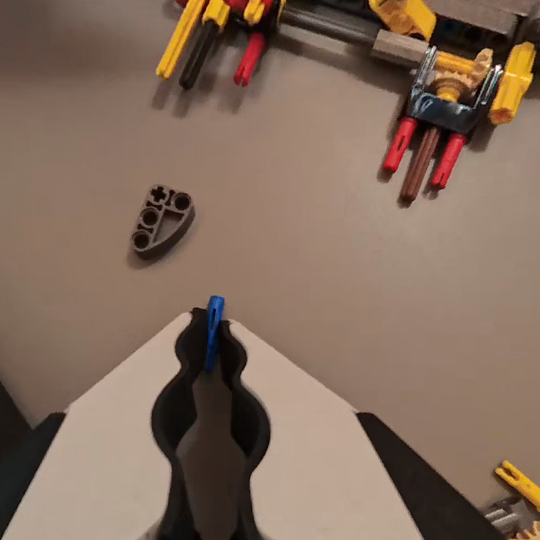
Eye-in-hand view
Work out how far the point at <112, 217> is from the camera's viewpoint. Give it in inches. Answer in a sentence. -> Looking through the camera, the point at <112, 217> is about 6.4 inches away.
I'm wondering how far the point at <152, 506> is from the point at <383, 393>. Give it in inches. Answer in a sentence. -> The straight-line distance between the point at <383, 393> and the point at <152, 506> is 3.9 inches.
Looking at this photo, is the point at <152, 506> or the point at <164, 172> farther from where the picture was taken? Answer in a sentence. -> Of the point at <152, 506> and the point at <164, 172>, the one with the larger depth is the point at <164, 172>.
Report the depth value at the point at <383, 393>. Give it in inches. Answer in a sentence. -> As far as I can tell, the point at <383, 393> is 5.9 inches from the camera.
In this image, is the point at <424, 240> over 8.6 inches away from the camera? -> No.
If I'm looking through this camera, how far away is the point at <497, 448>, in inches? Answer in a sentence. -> The z-distance from the camera to the point at <497, 448> is 5.8 inches.
